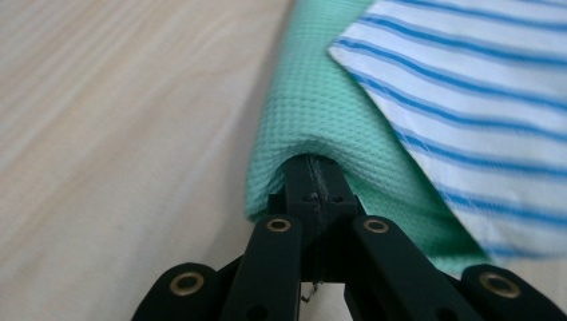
### Along the viewing direction, how far away is the green cloth near 301,100 in meters?
Approx. 0.094 m

### Along the viewing direction, how far away is the surface at 190,115 in meters?
Approx. 0.124 m

### Along the viewing direction, how far away is the striped cloth near 468,74 in meters?
Approx. 0.121 m

### Along the viewing direction, how far away is the surface at 309,59 in meters?
Approx. 0.102 m

